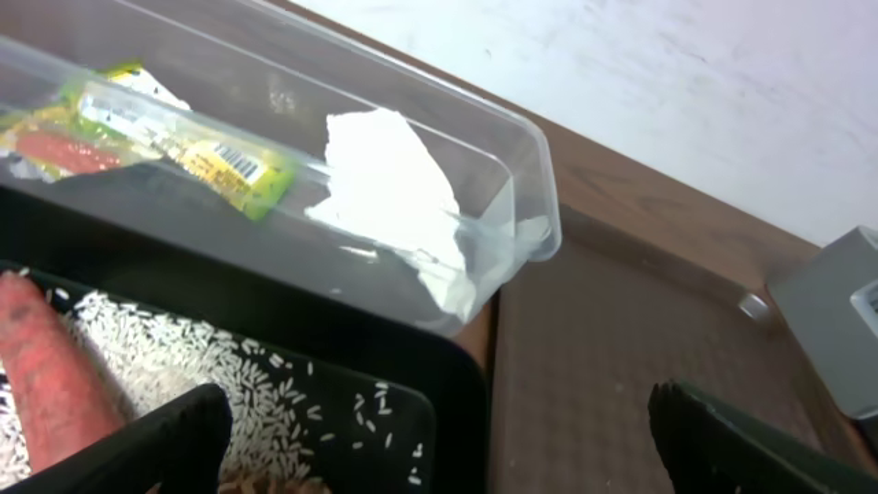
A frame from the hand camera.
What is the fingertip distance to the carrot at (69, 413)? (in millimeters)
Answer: 141
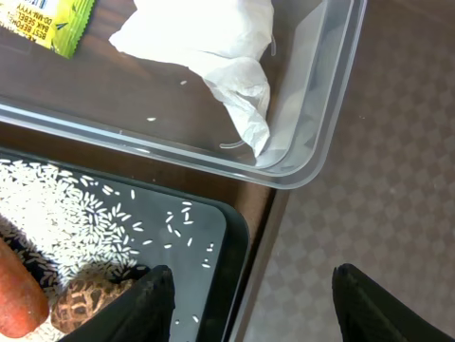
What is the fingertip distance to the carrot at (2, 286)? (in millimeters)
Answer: 170
